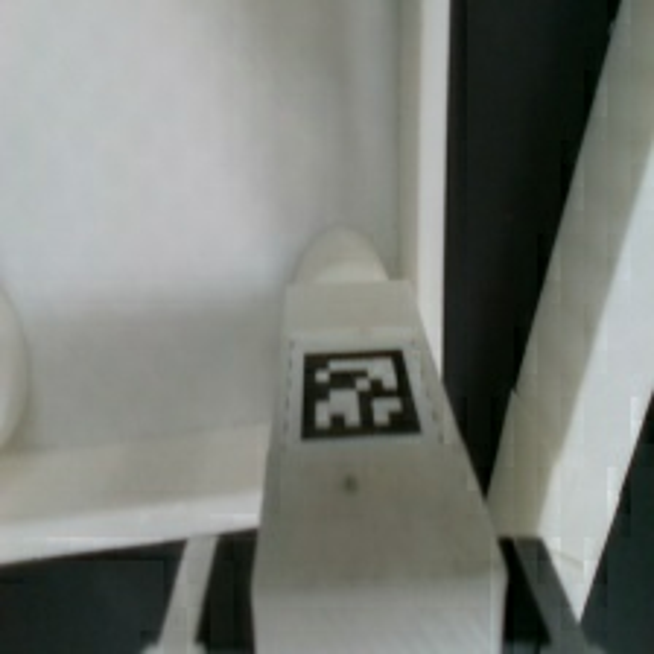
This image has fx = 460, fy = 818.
Between point (115, 39) and point (159, 576), which is further from where the shot was taken?
A) point (115, 39)
B) point (159, 576)
B

Between point (605, 345) and point (127, 398), which is further from where the shot was taken?
A) point (605, 345)
B) point (127, 398)
B

Camera distance of point (141, 322)?
A) 8.0 centimetres
B) 2.4 centimetres
C) 14.6 centimetres
D) 4.3 centimetres
C

Guess how far point (208, 89) is from the lens.
A) 3.5 centimetres
B) 6.9 centimetres
C) 13.4 centimetres
D) 26.3 centimetres
C

